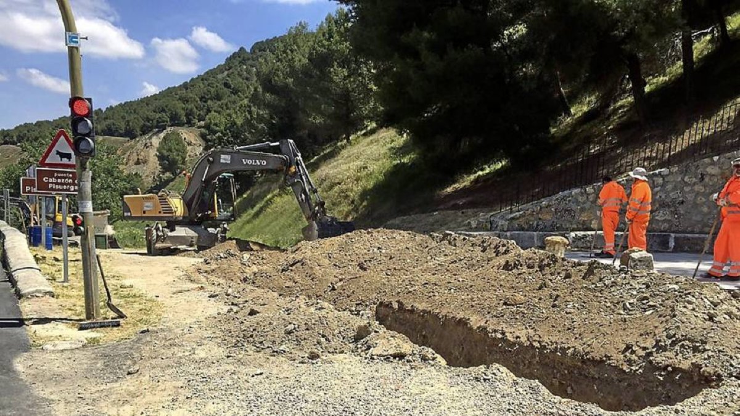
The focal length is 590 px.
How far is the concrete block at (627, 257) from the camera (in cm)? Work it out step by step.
Edge pixels: (620, 265), (639, 249)
True size ≈ 35.7 cm
Apparent size = √((639 - 620)² + (265 - 249)²) = 25 px
Depth = focal length × true size / apparent size = 590 × 35.7 / 25 = 842.5 cm
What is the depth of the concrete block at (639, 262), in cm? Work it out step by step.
Edge pixels: (627, 262), (654, 262)
True size ≈ 36.5 cm
Apparent size = 654 - 627 = 27 px
Depth = focal length × true size / apparent size = 590 × 36.5 / 27 = 797.6 cm
